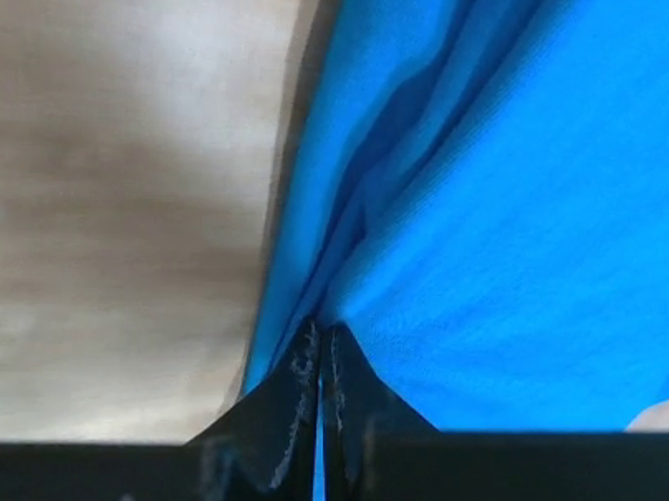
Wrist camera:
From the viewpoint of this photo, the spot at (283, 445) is 8 cm away.
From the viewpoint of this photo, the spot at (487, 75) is 14 cm away.
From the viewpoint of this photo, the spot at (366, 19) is 11 cm away.
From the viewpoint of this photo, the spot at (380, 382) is 10 cm away.
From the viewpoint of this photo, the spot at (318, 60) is 12 cm away.
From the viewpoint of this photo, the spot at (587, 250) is 19 cm away.
